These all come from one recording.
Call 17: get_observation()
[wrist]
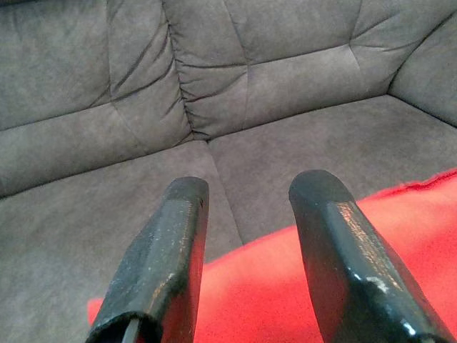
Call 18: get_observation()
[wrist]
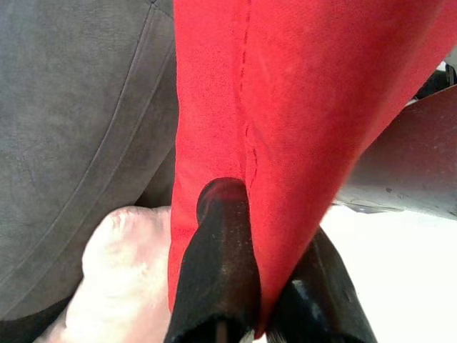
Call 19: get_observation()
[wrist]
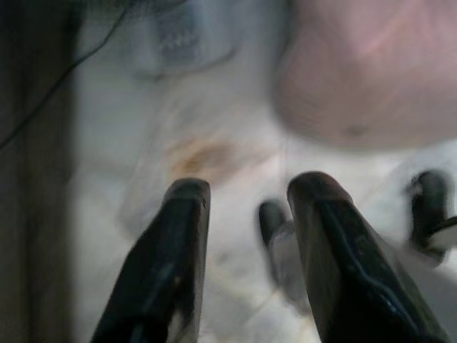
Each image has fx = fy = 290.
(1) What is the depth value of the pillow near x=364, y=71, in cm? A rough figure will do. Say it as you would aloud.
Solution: Thirty-six centimetres
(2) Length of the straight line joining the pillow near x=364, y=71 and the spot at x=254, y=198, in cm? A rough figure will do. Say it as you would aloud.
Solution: Thirty-four centimetres
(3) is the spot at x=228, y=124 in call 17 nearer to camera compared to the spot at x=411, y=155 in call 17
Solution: No
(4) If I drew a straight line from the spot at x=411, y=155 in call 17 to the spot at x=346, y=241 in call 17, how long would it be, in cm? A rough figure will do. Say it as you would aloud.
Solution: Fifty-one centimetres
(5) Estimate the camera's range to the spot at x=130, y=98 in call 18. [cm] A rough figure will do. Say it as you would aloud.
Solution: Thirty-eight centimetres
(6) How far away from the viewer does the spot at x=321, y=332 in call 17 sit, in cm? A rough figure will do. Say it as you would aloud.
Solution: Eight centimetres
